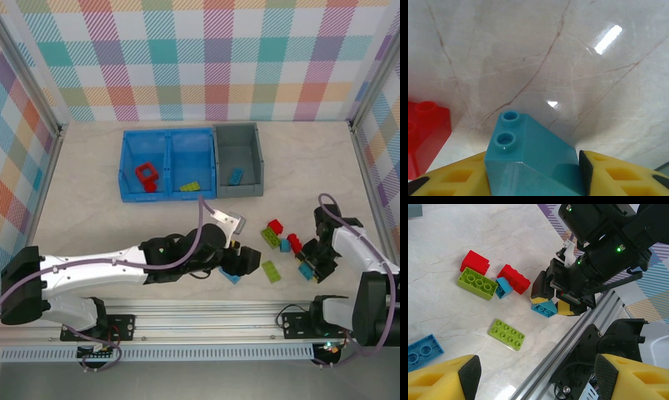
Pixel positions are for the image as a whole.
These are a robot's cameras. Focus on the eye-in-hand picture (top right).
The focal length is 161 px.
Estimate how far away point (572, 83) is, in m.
0.080
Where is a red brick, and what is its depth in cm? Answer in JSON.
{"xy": [424, 134], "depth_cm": 7.1}
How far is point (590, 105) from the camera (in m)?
0.087
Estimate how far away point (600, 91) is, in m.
0.082
